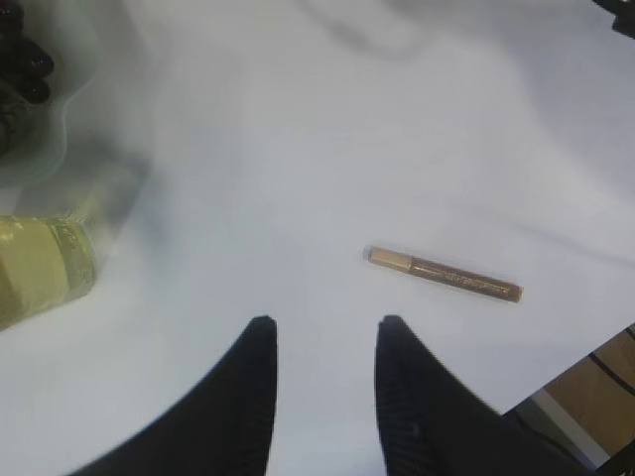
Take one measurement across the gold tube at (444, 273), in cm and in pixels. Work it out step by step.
True span ≈ 12.8 cm
Endpoints: (368, 253), (521, 295)
Span in pixels = √((521 - 368)² + (295 - 253)²) = 159 px
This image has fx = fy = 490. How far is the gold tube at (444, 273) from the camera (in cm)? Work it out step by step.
Distance from the camera = focal length × true span / span in pixels = 490 × 12.8 / 159 = 39.4 cm
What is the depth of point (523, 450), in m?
0.067
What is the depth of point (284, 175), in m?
0.379
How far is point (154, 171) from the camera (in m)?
0.366
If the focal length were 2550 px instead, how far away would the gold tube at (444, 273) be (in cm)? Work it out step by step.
Distance from the camera = focal length × true span / span in pixels = 2550 × 12.8 / 159 = 205.3 cm
